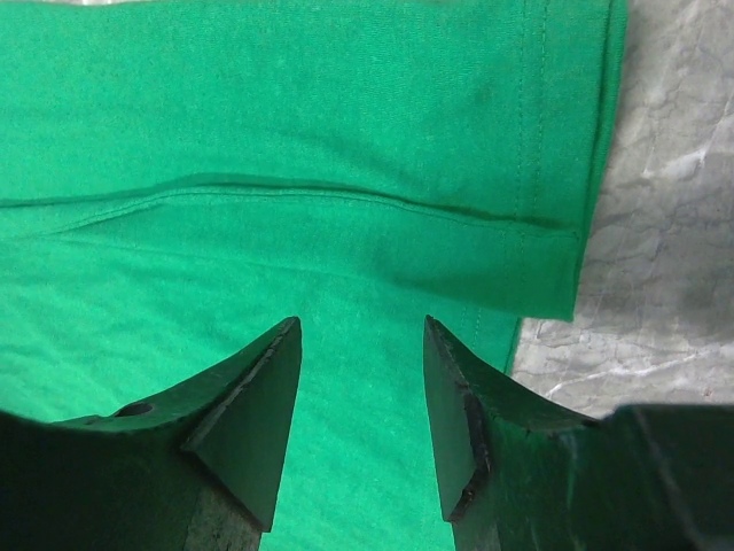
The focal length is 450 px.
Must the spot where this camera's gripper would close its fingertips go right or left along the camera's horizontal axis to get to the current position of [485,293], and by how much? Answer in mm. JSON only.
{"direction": "right", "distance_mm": 46}

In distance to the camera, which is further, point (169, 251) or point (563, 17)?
point (169, 251)

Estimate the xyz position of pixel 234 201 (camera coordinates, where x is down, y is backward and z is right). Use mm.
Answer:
(-30, -188, -59)

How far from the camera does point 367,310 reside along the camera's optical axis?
0.615 feet

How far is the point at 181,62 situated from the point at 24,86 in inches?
3.48

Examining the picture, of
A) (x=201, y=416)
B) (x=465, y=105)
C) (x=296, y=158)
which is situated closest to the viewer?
(x=201, y=416)

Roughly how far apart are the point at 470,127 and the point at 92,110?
16.4 centimetres

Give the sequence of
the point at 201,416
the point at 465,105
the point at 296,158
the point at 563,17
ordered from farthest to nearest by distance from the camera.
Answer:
the point at 296,158 → the point at 465,105 → the point at 563,17 → the point at 201,416

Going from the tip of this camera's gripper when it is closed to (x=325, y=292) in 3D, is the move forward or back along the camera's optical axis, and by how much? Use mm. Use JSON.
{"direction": "forward", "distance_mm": 42}

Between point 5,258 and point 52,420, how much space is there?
12.1 cm

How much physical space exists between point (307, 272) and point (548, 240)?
0.10 m

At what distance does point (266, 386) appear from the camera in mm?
105

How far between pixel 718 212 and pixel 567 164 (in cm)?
4.8

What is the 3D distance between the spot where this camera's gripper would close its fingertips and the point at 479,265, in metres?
0.05

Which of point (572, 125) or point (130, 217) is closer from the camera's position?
point (572, 125)

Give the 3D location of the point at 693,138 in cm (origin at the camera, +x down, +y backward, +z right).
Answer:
(-4.0, -13.1, 9.3)

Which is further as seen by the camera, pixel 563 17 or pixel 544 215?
pixel 544 215

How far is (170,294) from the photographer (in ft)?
0.72

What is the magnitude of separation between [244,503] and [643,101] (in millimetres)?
149

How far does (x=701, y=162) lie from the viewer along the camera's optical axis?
133 millimetres

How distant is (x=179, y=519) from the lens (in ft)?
0.21

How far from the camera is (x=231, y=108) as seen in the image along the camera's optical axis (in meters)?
0.17

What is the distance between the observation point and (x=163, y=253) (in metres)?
0.21

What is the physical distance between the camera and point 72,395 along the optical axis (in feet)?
0.94

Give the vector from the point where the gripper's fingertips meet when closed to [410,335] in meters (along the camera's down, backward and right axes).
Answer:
(0.007, -0.036, 0.019)

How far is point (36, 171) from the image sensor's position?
219mm

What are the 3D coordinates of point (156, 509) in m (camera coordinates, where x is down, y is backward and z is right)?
(0.031, -0.059, -0.029)
